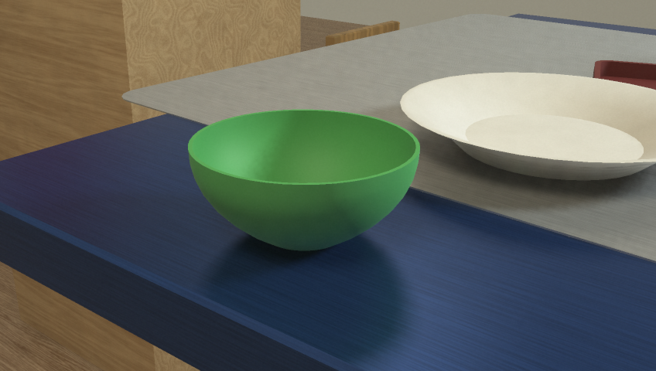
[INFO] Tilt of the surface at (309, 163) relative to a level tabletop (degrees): 51
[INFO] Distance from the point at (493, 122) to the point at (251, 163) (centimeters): 15.3
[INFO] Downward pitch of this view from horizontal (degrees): 22
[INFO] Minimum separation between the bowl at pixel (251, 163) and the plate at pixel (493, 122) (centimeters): 4.0
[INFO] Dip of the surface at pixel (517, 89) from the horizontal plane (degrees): 26
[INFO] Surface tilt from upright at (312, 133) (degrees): 16
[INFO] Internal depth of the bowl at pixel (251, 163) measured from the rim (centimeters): 2.6
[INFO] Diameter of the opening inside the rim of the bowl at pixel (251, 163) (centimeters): 7.8
